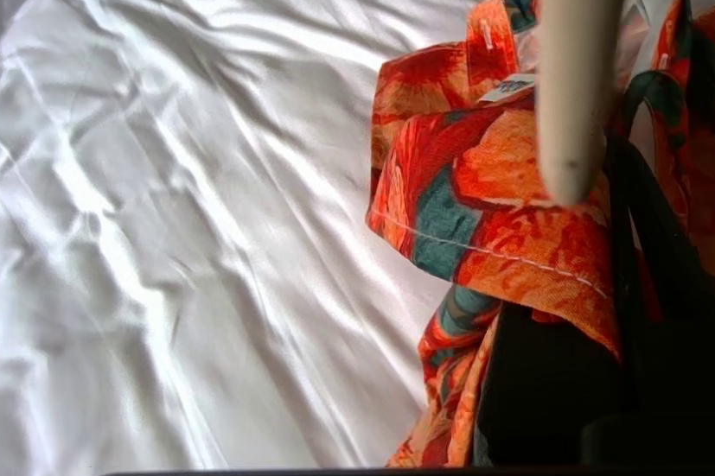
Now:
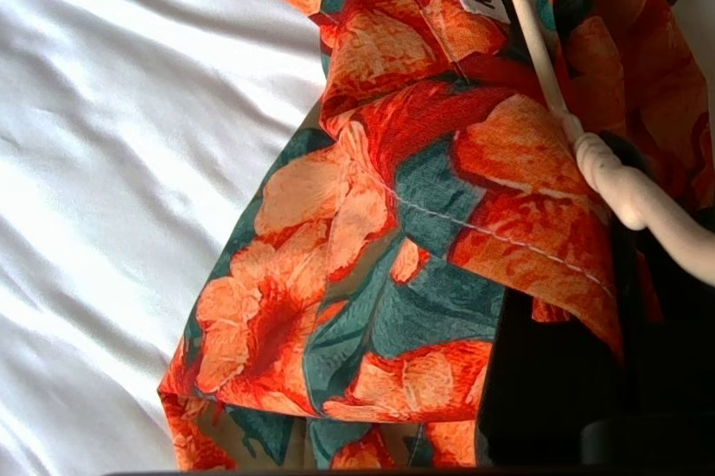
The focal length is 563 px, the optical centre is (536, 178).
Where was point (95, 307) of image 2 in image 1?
[395, 320]
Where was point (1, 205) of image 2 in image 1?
[337, 227]
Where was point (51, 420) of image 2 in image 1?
[357, 406]
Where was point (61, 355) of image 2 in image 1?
[368, 354]
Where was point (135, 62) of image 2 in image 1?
hidden
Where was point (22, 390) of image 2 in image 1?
[338, 377]
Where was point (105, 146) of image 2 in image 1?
hidden
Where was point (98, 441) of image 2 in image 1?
[389, 431]
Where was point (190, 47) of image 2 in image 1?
hidden
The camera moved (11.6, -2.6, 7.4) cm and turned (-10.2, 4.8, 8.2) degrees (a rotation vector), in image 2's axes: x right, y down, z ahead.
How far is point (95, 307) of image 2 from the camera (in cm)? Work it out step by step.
Same point in image 1: (395, 320)
Lens distortion: small
With the camera's turn undone = (395, 320) rotated by (10.2, -4.8, -8.2) degrees = (364, 241)
Disparity in x = 364 - 95 = 269 px
Pixels from centre = 364 - 536 = -172 px
Depth = (focal length · move right - pixels from centre · move ahead) / disparity = (563 · 11.6 - (-172) · 7.4) / 269 = (6530.8 - (-1272.8)) / 269 = 7803.6 / 269 = 29.0 cm
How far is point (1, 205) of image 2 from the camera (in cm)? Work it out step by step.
Same point in image 1: (337, 227)
Lens distortion: small
With the camera's turn undone = (337, 227) rotated by (10.2, -4.8, -8.2) degrees = (285, 159)
Disparity in x = 285 - 1 = 284 px
Pixels from centre = 285 - 536 = -251 px
Depth = (focal length · move right - pixels from centre · move ahead) / disparity = (563 · 11.6 - (-251) · 7.4) / 284 = (6530.8 - (-1857.4)) / 284 = 8388.2 / 284 = 29.5 cm
